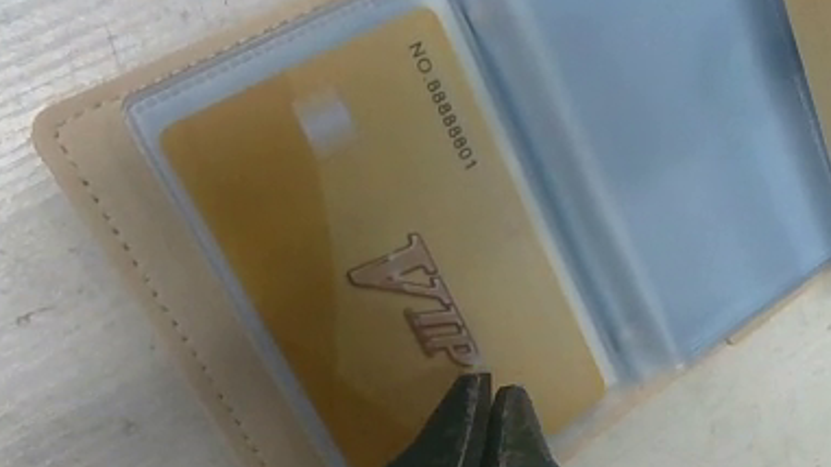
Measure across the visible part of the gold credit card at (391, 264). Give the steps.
Real size: about 5.4 cm
Edge pixels: (265, 325), (525, 201)
Size in pixels = sqrt((525 - 265)^2 + (325 - 201)^2) = 288 px
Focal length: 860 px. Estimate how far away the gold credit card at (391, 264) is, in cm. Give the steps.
Depth = focal length * real size / size in pixels = 860 * 5.4 / 288 = 16.1 cm
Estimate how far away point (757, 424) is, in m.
0.207
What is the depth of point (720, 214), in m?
0.185
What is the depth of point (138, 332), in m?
0.147
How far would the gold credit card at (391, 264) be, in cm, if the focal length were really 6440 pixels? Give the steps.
Depth = focal length * real size / size in pixels = 6440 * 5.4 / 288 = 120.8 cm
